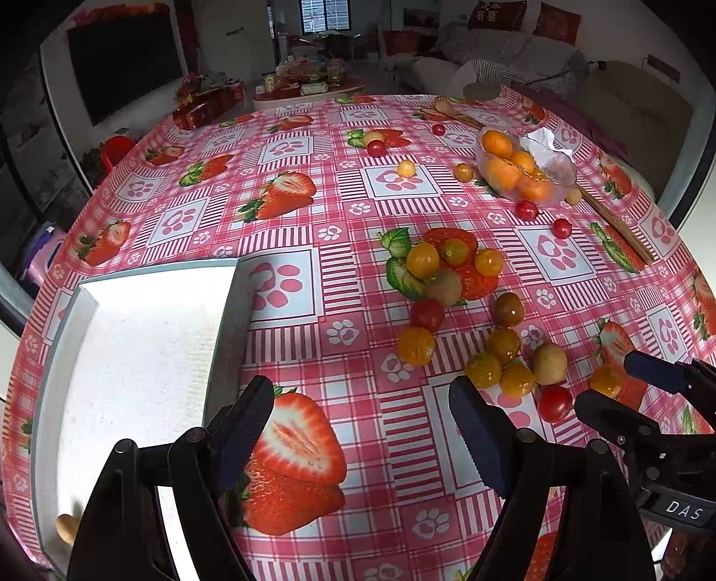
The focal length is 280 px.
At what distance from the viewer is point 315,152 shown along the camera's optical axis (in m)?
0.314

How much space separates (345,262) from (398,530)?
0.180m

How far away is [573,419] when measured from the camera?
12.8 centimetres

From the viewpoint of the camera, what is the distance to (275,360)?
16.1cm

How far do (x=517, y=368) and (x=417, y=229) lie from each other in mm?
138

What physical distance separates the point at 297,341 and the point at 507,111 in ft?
2.084

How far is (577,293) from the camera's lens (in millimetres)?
181

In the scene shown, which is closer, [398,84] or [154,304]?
[154,304]

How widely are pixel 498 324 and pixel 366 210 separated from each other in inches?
5.85

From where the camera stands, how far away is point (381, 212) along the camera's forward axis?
23.5cm

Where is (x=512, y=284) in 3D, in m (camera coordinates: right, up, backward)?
(0.116, 0.017, -0.188)

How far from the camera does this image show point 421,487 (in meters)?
0.119

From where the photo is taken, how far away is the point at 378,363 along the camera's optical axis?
160mm

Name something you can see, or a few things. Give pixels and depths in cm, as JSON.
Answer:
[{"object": "white tray", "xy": [134, 358], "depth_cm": 15.6}]

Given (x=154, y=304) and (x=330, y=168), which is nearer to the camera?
(x=154, y=304)

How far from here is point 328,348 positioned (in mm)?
166

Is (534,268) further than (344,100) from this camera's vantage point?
No

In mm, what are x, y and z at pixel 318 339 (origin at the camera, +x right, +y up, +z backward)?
(-26, -21, -170)
